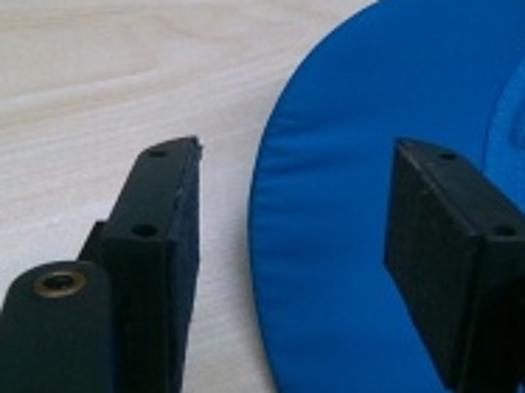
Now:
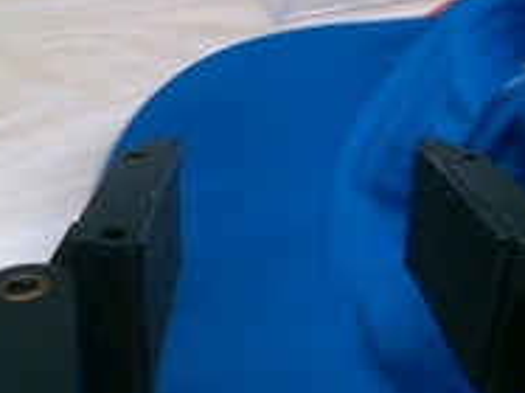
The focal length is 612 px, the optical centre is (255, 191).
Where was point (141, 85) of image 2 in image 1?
[279, 42]
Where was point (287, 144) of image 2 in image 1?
[447, 96]
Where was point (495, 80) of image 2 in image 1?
out of view
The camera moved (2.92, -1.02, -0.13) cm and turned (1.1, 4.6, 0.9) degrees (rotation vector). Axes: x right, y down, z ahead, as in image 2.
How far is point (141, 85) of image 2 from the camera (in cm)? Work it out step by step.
Match in image 1: (279, 42)
Lens distortion: small
Without the rotation = (279, 42) rotated by (-1.1, -4.6, -0.9) degrees = (228, 54)
Disparity in x = 228 − 141 = 87 px
Pixels from centre = 228 − 255 = -27 px
Depth = (focal length × move right − pixels from centre × move ahead) ÷ disparity = (612 × 2.92 − (-27) × (-0.13)) ÷ 87 = (1787.04 − 3.51) ÷ 87 = 1783.53 ÷ 87 = 20.5 cm
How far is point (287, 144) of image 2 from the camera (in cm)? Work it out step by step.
Match in image 1: (447, 96)
Lens distortion: small
Without the rotation = (447, 96) rotated by (-1.1, -4.6, -0.9) degrees = (392, 107)
Disparity in x = 392 − 287 = 105 px
Pixels from centre = 392 − 255 = 137 px
Depth = (focal length × move right − pixels from centre × move ahead) ÷ disparity = (612 × 2.92 − 137 × (-0.13)) ÷ 105 = (1787.04 − (-17.81)) ÷ 105 = 1804.85 ÷ 105 = 17.2 cm
